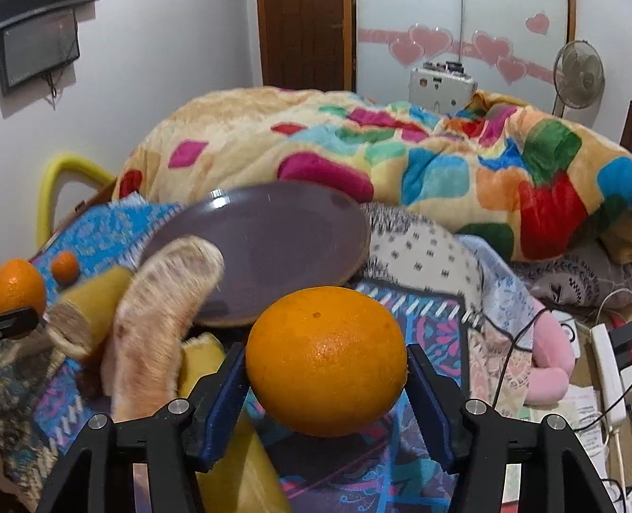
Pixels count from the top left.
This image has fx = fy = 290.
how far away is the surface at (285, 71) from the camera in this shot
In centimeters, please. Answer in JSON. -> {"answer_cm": 231.8}
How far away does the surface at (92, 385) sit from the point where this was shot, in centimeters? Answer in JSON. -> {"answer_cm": 13.7}
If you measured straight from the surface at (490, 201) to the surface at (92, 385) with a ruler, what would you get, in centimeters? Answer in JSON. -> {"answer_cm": 53.3}
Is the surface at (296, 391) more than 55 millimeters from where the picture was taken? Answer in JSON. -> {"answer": true}
